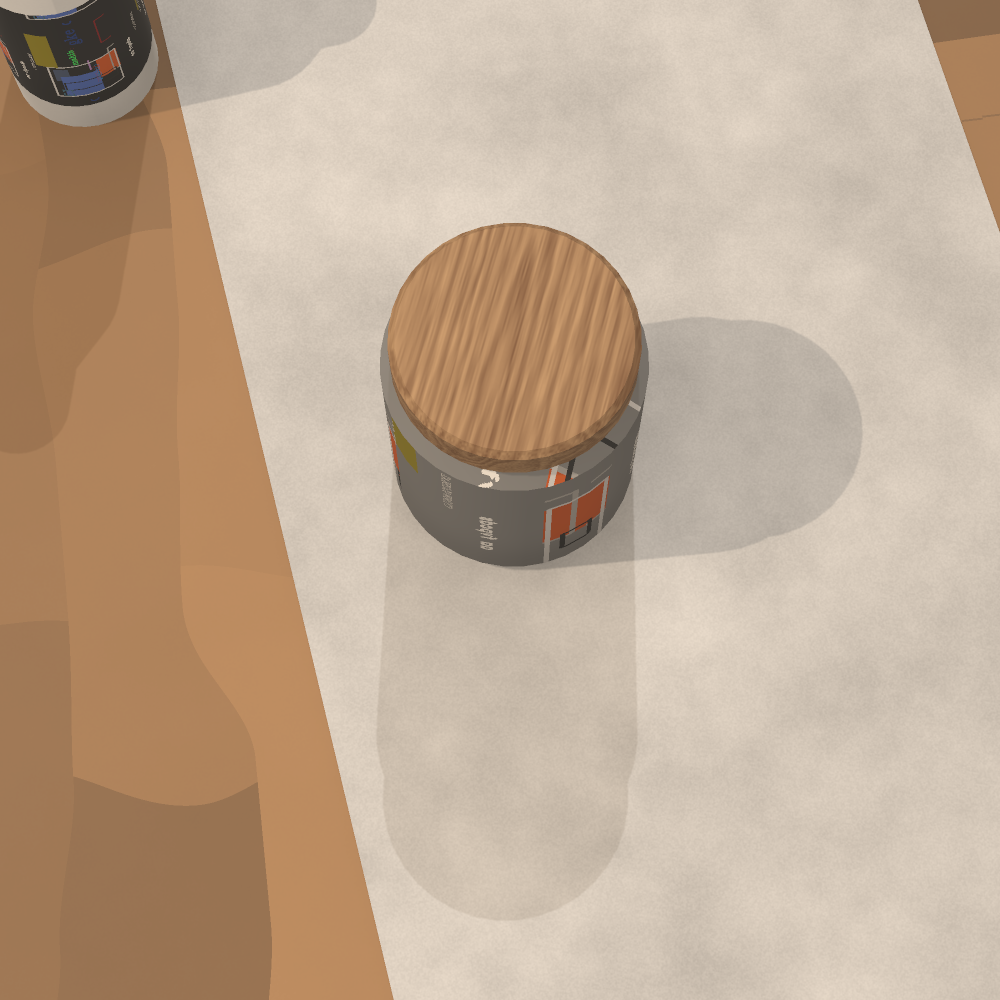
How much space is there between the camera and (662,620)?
70.6cm

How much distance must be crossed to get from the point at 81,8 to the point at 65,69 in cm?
3.5

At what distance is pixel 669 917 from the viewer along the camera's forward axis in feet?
2.227

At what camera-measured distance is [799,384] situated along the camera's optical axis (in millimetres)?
730

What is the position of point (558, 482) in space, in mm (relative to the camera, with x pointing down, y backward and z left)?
(-5, -631, -16)

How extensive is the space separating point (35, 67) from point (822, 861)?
1.161 ft

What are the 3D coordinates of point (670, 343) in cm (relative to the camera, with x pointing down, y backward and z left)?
(-5.1, -73.4, -5.6)

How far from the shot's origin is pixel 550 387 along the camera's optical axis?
61.8 centimetres

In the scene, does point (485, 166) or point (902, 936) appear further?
point (485, 166)

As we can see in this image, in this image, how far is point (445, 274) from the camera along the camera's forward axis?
62.8cm

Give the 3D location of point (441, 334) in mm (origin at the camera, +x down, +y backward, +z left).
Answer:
(-46, -623, 16)

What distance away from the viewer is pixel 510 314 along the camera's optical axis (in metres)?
0.625

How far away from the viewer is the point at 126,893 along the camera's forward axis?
682 millimetres

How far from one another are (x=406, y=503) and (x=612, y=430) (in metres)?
0.102

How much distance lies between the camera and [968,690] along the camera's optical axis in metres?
0.699

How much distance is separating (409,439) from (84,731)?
0.150 metres

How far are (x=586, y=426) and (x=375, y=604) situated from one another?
0.125 metres

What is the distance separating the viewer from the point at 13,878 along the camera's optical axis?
0.683m

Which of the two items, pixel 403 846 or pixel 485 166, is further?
pixel 485 166

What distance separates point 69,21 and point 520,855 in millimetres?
292
